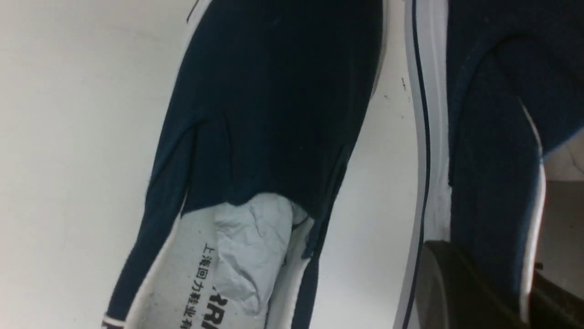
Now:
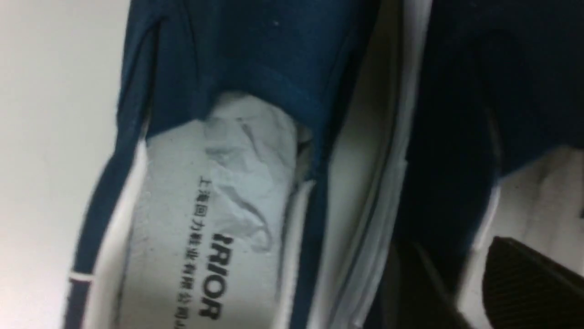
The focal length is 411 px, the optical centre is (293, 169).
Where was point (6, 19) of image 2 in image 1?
[51, 90]
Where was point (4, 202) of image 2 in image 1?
[15, 248]
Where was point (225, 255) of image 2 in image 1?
[218, 315]
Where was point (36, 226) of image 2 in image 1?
[40, 274]
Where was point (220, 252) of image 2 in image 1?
[214, 312]
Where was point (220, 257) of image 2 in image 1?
[214, 316]
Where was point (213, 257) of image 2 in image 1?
[207, 316]
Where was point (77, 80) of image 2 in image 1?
[104, 149]
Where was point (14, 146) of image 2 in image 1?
[35, 199]
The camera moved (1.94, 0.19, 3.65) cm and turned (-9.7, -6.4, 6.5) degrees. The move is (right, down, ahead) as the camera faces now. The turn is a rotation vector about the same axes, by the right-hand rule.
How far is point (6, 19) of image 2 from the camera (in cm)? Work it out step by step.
In image 1: (51, 90)
Lens distortion: small
Corrected for the turn = (51, 90) rotated by (9.7, 6.4, -6.5) degrees = (90, 47)
Parallax in x = 90 − 6 = 84 px
Pixels from centre = 90 − 293 = -203 px
Depth = (focal length × move right − pixels from centre × move ahead) ÷ parallax = (411 × 1.94 − (-203) × 3.65) ÷ 84 = (797.34 − (-740.95)) ÷ 84 = 1538.29 ÷ 84 = 18.3 cm
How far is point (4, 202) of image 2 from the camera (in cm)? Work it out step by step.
In image 1: (15, 248)
Lens distortion: small
Corrected for the turn = (15, 248) rotated by (9.7, 6.4, -6.5) degrees = (88, 201)
Parallax in x = 88 − 4 = 84 px
Pixels from centre = 88 − 293 = -205 px
Depth = (focal length × move right − pixels from centre × move ahead) ÷ parallax = (411 × 1.94 − (-205) × 3.65) ÷ 84 = (797.34 − (-748.25)) ÷ 84 = 1545.59 ÷ 84 = 18.4 cm
